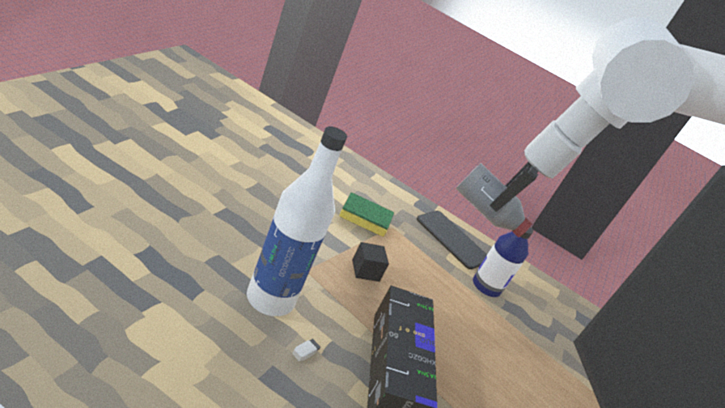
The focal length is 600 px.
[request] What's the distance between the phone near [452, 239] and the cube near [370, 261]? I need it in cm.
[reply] 27.0
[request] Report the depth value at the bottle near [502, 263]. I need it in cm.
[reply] 107.0
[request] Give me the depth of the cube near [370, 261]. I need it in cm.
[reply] 99.5
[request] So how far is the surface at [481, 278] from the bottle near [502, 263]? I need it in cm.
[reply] 5.8
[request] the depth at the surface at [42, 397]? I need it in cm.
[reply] 66.7
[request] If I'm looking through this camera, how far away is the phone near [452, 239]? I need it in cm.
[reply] 120.4
